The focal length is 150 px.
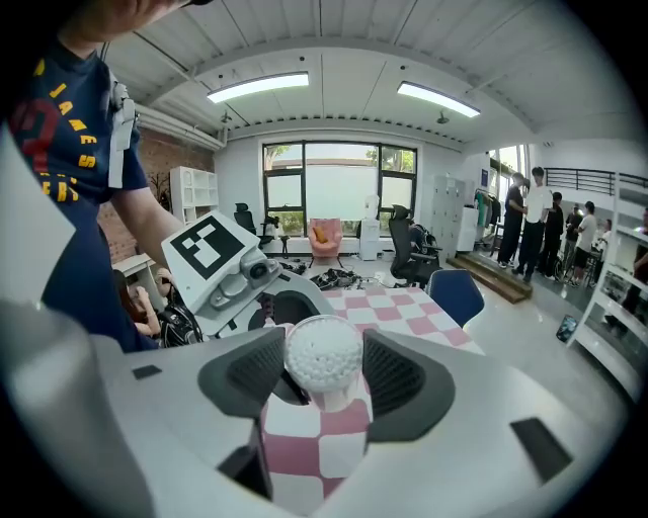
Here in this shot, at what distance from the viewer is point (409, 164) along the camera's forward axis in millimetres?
2962

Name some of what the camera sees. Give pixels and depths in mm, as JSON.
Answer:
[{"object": "lid", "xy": [322, 354], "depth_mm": 92}]

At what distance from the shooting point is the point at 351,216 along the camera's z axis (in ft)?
11.319

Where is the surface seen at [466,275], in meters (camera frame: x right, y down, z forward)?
(0.790, 0.111, 0.663)

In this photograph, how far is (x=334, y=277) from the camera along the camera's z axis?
220.6cm

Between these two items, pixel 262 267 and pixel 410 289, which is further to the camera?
pixel 410 289

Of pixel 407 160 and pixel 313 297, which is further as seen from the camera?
pixel 407 160

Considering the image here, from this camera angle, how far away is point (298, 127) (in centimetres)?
253.5

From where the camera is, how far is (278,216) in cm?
350.3

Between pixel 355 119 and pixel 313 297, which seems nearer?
pixel 313 297

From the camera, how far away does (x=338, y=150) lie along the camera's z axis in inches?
117.36

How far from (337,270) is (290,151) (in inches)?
111.19

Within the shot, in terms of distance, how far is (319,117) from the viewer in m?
2.440

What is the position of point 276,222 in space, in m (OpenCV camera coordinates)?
(-1.098, -0.787, 3.431)

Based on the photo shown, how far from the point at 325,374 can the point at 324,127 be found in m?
3.604

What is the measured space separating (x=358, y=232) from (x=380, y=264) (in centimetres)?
92.9

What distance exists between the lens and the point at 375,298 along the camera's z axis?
540 millimetres

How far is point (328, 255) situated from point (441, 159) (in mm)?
3443
